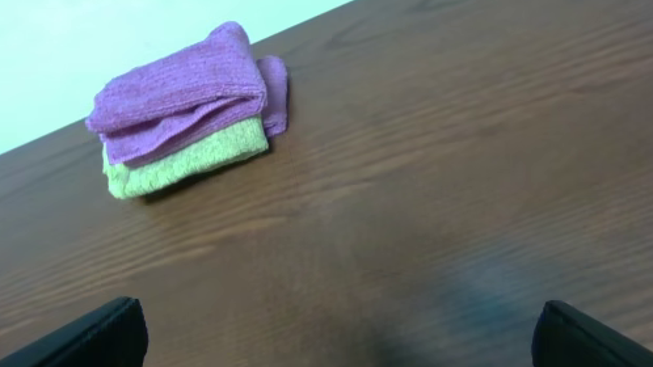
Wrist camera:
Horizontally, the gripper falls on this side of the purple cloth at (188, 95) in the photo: right
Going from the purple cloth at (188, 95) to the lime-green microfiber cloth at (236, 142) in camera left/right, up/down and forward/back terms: 3.5 cm right, 3.8 cm down and 2.2 cm forward.
